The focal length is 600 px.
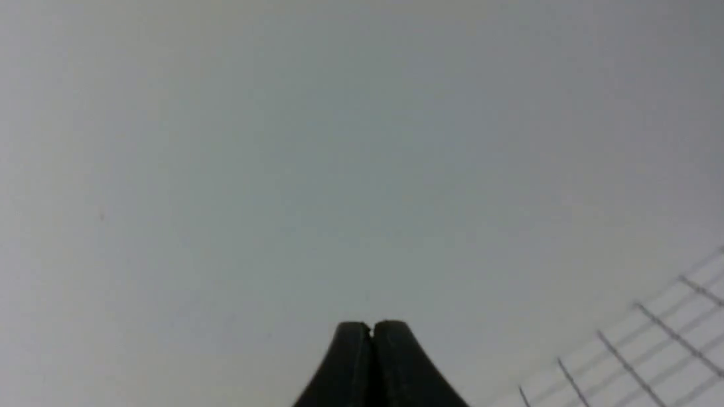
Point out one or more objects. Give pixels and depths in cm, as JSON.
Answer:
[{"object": "gridded table", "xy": [677, 360], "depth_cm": 50.2}]

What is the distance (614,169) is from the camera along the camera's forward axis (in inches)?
22.64

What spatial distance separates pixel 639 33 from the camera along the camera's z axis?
514 millimetres

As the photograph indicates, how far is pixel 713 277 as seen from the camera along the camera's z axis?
0.564 meters

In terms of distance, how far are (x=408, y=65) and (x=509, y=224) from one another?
191 mm

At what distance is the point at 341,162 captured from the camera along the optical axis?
0.534 m

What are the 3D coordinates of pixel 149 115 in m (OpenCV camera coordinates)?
(-0.176, -0.073, 0.494)

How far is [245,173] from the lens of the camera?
1.734 ft

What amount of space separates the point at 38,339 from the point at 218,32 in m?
0.352

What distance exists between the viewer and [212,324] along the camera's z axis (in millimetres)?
602

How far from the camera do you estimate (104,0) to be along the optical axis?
0.452 meters

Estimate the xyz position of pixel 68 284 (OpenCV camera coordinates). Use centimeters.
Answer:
(-27.5, 7.6, 55.4)

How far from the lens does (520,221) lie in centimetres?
58.9

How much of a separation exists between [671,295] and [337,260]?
0.318 meters

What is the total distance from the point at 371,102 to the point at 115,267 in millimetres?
282
